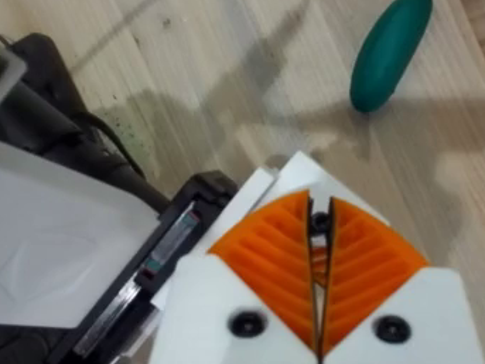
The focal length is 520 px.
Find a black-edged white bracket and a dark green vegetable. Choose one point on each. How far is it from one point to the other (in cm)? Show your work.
Black-edged white bracket: at (153, 279), depth: about 21.4 cm
Dark green vegetable: at (390, 48), depth: about 33.6 cm
Gap across the image: about 17.4 cm
Depth gap = 33.6 - 21.4 = 12.2 cm
Straight-line distance = sqrt(gap across the image^2 + depth gap^2) = sqrt(17.4^2 + 12.2^2) = 21.3 cm
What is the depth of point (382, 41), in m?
0.336
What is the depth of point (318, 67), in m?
0.379
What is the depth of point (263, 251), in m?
0.143
